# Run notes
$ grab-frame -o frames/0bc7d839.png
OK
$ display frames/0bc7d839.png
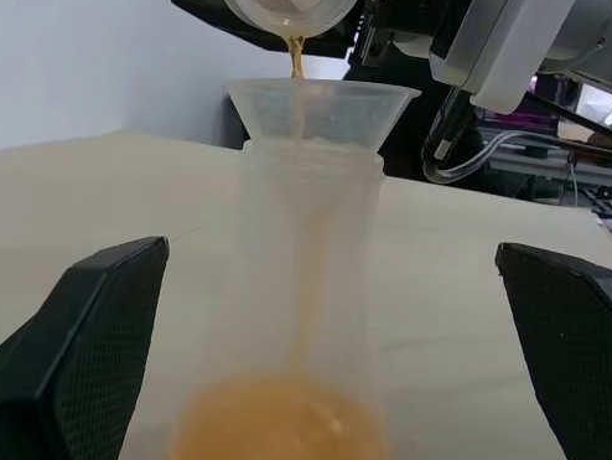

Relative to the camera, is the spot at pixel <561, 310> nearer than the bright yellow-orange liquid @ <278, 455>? yes
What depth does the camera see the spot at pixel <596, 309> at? 0.070 m
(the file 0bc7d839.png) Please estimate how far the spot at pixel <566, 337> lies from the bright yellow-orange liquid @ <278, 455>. 0.160 m
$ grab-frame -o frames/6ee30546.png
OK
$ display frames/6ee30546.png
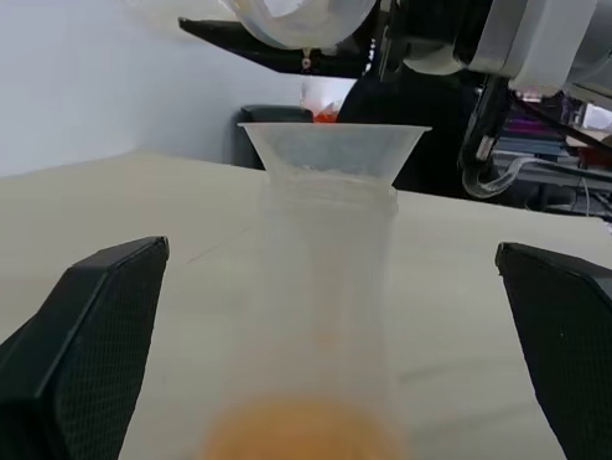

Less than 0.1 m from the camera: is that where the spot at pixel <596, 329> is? yes
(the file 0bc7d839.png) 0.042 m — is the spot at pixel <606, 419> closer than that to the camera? no
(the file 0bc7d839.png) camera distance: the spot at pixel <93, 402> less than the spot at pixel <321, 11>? yes
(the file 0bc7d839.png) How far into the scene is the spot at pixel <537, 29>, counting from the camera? 0.144 m
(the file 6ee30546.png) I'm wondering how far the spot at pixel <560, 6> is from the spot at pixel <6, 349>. 0.156 m
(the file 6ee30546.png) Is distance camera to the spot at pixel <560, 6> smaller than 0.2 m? yes
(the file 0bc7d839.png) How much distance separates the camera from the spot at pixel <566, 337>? 0.077 m
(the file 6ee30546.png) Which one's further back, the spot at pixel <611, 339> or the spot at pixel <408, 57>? the spot at pixel <408, 57>
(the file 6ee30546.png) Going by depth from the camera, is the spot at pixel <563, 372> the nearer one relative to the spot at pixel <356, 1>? yes
